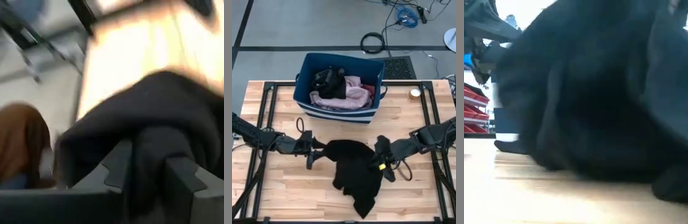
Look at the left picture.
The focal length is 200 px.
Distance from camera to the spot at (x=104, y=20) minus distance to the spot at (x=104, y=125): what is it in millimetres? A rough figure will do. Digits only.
542
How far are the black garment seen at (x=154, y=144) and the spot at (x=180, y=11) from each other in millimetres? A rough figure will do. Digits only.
545
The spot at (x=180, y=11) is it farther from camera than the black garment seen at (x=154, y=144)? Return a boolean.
True
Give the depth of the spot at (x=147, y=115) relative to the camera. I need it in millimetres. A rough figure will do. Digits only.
104
